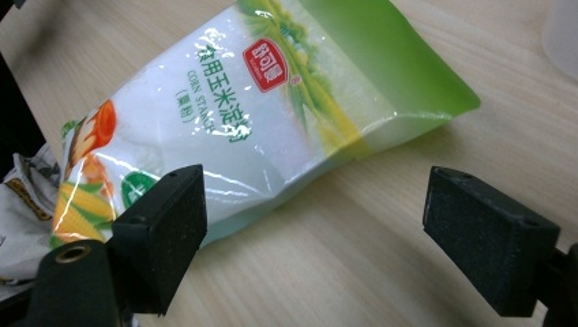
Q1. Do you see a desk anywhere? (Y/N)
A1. Y

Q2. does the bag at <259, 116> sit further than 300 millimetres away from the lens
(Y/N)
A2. N

